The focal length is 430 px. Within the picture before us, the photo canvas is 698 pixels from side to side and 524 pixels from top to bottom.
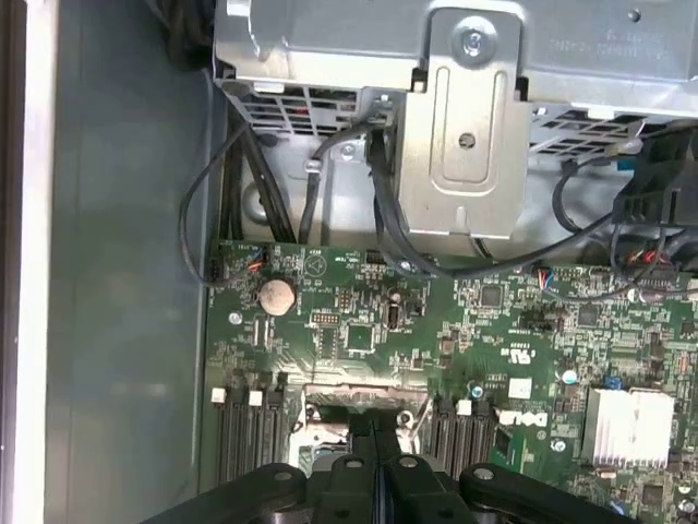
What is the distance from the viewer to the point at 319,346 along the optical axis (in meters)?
0.25

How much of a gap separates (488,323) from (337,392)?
96mm

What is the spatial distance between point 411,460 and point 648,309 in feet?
0.69

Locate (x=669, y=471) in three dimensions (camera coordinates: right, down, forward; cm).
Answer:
(19.5, 12.3, 25.8)

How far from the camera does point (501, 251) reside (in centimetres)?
26.2

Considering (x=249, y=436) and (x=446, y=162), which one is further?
(x=249, y=436)

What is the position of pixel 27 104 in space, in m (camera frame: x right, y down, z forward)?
(-0.080, -0.041, 0.107)

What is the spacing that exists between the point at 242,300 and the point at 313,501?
0.16 m

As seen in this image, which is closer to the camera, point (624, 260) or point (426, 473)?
point (426, 473)

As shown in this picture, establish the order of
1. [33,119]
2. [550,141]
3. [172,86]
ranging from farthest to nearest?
[550,141] > [172,86] > [33,119]

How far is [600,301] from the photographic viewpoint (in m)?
0.25

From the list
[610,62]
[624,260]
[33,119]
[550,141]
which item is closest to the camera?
[33,119]

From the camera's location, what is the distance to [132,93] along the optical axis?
0.15 m

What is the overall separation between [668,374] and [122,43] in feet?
1.05

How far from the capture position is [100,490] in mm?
148

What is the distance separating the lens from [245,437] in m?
0.25

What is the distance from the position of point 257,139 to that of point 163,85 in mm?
82

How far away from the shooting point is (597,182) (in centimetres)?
26.2

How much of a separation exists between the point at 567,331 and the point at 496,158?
5.47 inches

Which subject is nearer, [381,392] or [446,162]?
[446,162]

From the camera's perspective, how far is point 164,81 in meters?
0.18

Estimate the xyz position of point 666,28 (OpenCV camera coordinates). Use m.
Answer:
(0.121, -0.090, 0.162)

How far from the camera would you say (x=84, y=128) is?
126mm
